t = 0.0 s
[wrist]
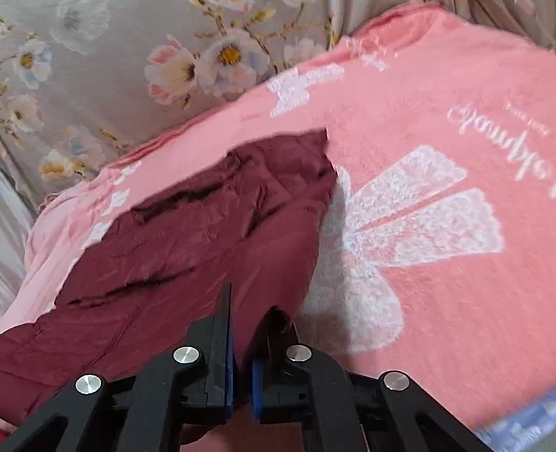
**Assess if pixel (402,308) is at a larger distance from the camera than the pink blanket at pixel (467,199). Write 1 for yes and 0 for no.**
0

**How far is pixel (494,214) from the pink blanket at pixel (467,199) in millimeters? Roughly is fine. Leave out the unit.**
38

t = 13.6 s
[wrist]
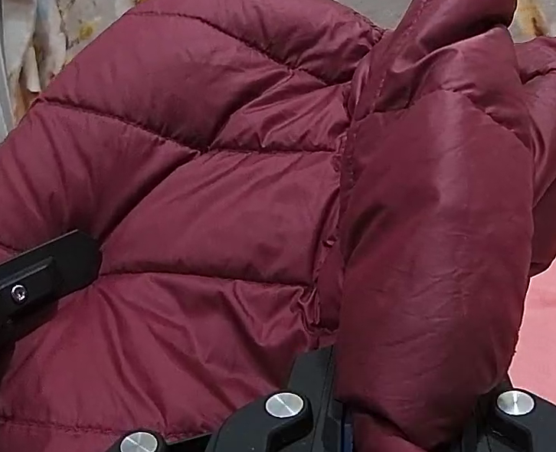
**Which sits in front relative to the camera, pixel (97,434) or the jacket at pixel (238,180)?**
pixel (97,434)

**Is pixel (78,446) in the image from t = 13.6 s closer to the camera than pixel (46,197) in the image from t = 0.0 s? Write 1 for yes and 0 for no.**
1

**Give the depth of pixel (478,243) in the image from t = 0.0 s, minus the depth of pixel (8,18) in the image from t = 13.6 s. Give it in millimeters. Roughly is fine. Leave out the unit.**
-467

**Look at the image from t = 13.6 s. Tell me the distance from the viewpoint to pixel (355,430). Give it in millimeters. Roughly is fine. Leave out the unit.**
81

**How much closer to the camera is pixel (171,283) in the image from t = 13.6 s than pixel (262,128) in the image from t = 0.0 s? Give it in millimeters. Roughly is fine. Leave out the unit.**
551

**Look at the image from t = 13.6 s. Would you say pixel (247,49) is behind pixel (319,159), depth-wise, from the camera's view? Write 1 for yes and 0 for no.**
1

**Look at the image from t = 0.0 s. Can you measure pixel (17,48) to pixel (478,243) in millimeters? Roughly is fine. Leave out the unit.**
1183

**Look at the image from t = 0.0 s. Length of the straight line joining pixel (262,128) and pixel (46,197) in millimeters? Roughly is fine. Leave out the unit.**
896

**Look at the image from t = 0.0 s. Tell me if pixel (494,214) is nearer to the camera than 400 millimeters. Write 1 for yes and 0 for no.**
1

